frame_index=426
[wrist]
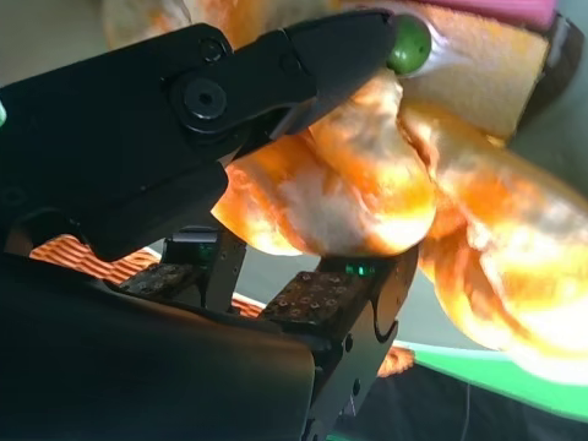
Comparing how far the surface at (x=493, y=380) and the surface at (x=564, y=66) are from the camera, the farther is the surface at (x=493, y=380).
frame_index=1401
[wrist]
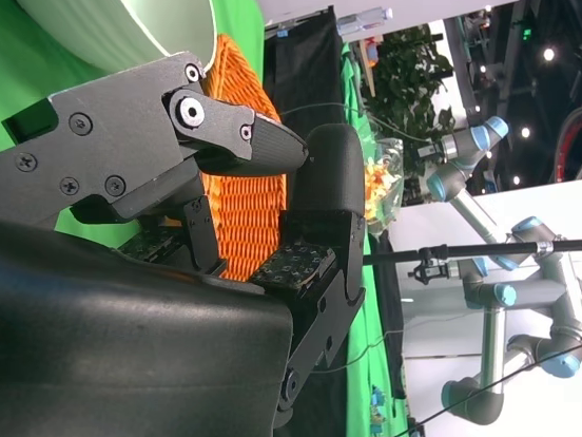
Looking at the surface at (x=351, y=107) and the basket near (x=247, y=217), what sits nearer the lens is the basket near (x=247, y=217).
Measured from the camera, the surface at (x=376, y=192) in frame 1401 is 1.105 m away.
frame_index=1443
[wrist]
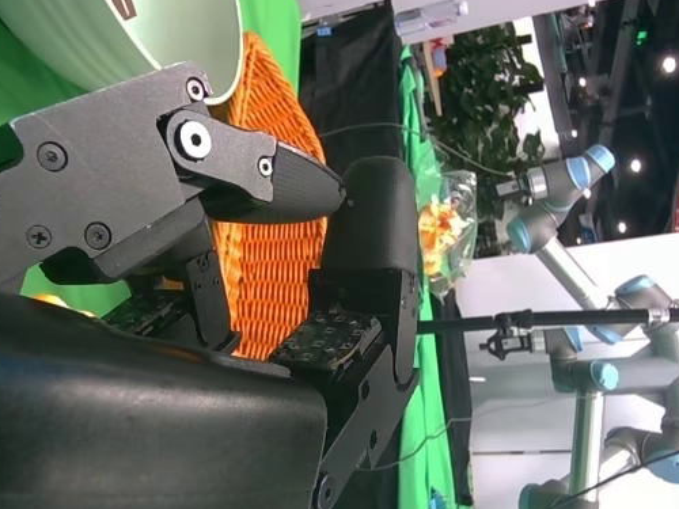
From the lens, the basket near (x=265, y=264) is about 0.529 m away.
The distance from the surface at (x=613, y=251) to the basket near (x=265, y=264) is 1.784 m.
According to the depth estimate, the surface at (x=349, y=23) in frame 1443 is 1.311 m from the camera.
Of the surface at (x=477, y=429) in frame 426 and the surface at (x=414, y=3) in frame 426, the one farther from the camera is the surface at (x=477, y=429) in frame 426.
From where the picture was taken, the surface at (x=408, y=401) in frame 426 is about 0.902 m away.
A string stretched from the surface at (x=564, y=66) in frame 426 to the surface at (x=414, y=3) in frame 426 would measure 0.063 m.
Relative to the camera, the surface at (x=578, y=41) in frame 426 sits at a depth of 0.158 m.
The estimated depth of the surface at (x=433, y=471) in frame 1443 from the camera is 0.948 m.
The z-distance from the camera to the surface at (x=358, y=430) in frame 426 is 0.864 m.
